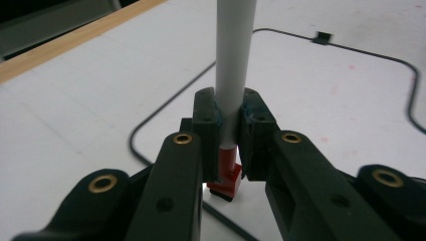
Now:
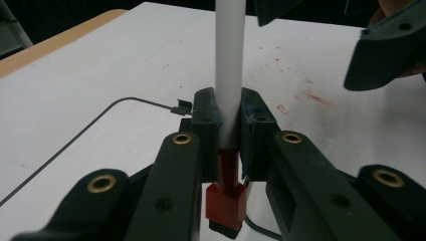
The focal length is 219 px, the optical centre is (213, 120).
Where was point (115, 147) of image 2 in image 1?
[264, 63]
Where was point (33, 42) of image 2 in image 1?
[119, 7]
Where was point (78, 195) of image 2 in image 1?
on the gripper
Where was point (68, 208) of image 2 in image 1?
on the gripper
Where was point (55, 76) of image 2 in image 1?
[188, 12]
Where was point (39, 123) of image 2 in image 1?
[187, 43]
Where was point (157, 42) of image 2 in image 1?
out of view
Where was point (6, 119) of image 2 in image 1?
[160, 39]
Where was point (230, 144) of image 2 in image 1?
moved
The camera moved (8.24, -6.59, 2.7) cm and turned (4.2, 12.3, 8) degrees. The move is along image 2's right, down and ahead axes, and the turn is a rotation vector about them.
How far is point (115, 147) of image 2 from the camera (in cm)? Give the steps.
In image 1: (264, 63)
Lens distortion: small
Without the rotation = (264, 63) rotated by (-4.2, -12.3, -8) degrees = (209, 78)
Disparity in x = 209 - 115 = 94 px
Pixels from centre = 209 - 213 = -4 px
Depth = (focal length * move right - pixels from centre * move ahead) / disparity = (219 * 8.24 - (-4) * 2.7) / 94 = (1804.56 - (-10.8)) / 94 = 1815.36 / 94 = 19.3 cm
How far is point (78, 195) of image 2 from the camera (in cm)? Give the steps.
In image 1: it moves with the camera, so can't triangulate
Estimated depth ~ 5.6 cm
